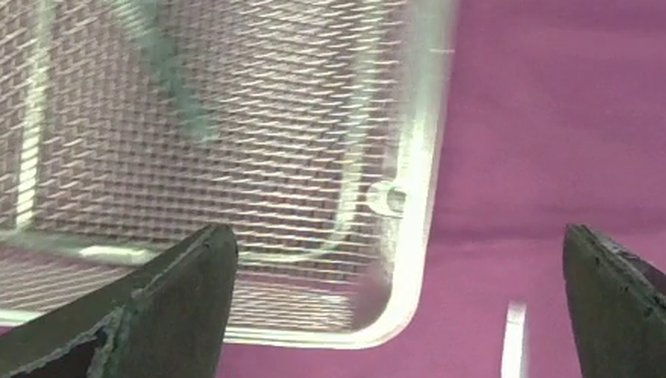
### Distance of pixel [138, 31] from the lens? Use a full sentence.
The depth of pixel [138, 31] is 32.6 cm.

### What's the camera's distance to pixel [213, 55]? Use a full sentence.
The distance between the lens and pixel [213, 55] is 33.1 cm.

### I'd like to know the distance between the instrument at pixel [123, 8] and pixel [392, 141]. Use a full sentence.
The direct distance between the instrument at pixel [123, 8] and pixel [392, 141] works out to 14.8 cm.

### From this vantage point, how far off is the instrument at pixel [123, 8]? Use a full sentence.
In camera coordinates, the instrument at pixel [123, 8] has a depth of 32.5 cm.

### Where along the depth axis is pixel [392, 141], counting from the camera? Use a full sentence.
Pixel [392, 141] lies at roughly 34.1 cm from the camera.

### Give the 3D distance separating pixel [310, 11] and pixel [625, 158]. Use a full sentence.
In the real scene, pixel [310, 11] and pixel [625, 158] are separated by 19.3 cm, point to point.

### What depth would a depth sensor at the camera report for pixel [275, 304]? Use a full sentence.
The photo places pixel [275, 304] at a depth of 30.3 cm.

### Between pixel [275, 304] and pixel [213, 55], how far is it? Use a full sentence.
As the crow flies, pixel [213, 55] to pixel [275, 304] is 12.6 cm.

